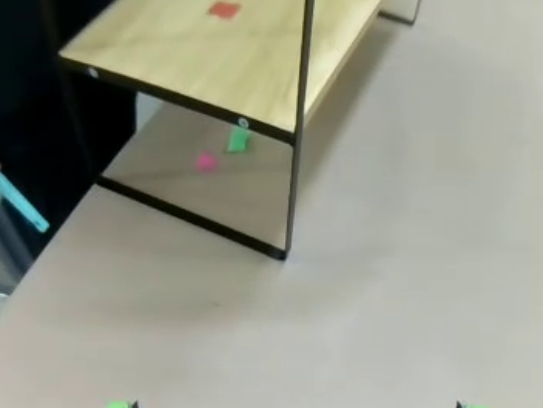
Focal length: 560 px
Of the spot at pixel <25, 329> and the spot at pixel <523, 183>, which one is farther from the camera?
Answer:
The spot at pixel <523, 183>
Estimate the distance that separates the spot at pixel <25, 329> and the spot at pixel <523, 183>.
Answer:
50.7 cm
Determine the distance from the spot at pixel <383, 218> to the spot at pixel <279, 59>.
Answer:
19.4 cm
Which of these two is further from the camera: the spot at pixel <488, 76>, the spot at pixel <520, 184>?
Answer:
The spot at pixel <488, 76>
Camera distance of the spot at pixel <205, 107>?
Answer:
37.7 cm
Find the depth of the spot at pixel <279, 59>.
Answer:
40.1 cm
